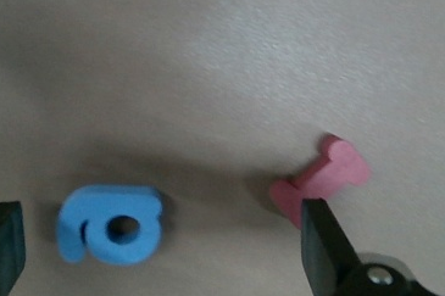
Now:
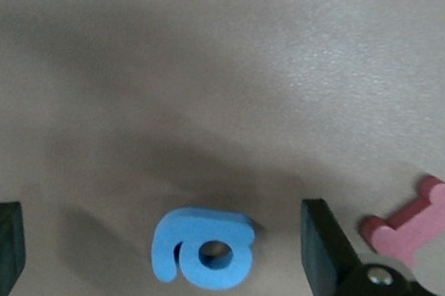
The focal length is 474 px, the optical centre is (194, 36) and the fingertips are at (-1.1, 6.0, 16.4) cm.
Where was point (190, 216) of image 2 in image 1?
[97, 192]
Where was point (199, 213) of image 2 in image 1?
[107, 189]
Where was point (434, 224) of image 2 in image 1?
[334, 180]
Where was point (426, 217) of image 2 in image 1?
[326, 174]
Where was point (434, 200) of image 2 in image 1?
[334, 157]
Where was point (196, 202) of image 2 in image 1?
[104, 178]
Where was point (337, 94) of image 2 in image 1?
[238, 61]
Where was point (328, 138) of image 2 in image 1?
[231, 104]
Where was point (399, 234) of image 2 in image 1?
[302, 193]
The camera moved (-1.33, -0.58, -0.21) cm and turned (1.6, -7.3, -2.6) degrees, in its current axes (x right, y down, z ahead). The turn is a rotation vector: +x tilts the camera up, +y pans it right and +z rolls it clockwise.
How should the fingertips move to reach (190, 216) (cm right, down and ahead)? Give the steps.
Same point in image 1: (97, 192)
Lens distortion: small
With the camera's turn undone = (97, 192) rotated by (-1.6, 7.3, 2.6) degrees = (151, 201)
Shift in x = 151 − 190 = -39 px
Pixels from centre = 151 − 194 = -43 px
Depth = (focal length × move right − pixels from centre × move ahead) ÷ shift = (474 × (-1.33) − (-43) × (-0.21)) ÷ (-39) = (-630.42 − 9.03) ÷ (-39) = -639.45 ÷ (-39) = 16.4 cm
Right of the camera = (x − centre x) × depth ÷ focal length = (190 − 194) × 16.4 ÷ 474 = -0.1 cm
Down from the camera = (y − centre y) × depth ÷ focal length = (216 − 36) × 16.4 ÷ 474 = 6.2 cm
Offset = (right, down, depth) − fingertips = (-0.1, 6.2, 16.4) − (-1.1, 6.0, 16.4) = (1.0, 0.2, 0.0) cm
Between the fingers? yes
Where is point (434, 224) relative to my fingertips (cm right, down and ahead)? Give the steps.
Same point in image 1: (334, 180)
Lens distortion: small
With the camera's turn undone = (334, 180) rotated by (-1.6, 7.3, 2.6) degrees = (397, 210)
Shift in x = 397 − 434 = -37 px
Pixels from centre = 397 − 194 = 203 px
Depth = (focal length × move right − pixels from centre × move ahead) ÷ shift = (474 × (-1.33) − 203 × (-0.21)) ÷ (-37) = (-630.42 − (-42.63)) ÷ (-37) = -587.79 ÷ (-37) = 15.9 cm
Right of the camera ≈ 8.2 cm
Down from the camera ≈ 6.4 cm
Offset = (right, down, depth) − fingertips = (8.2, 6.4, 15.9) − (-1.1, 6.0, 16.4) = (9.3, 0.4, -0.5) cm
Between the fingers? no
